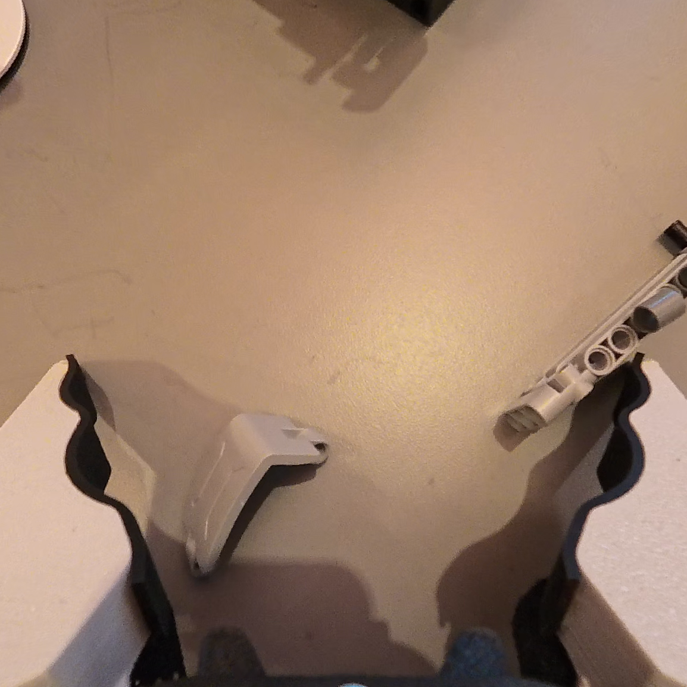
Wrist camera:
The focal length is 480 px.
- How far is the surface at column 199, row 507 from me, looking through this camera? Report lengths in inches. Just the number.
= 4.8
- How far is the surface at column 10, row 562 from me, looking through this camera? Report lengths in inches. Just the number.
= 2.7
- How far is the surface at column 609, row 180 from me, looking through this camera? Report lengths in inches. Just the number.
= 6.0
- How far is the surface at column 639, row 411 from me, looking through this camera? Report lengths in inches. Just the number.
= 3.8
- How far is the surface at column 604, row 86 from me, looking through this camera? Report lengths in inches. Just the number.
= 6.4
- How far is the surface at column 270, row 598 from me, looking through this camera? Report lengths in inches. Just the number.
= 4.9
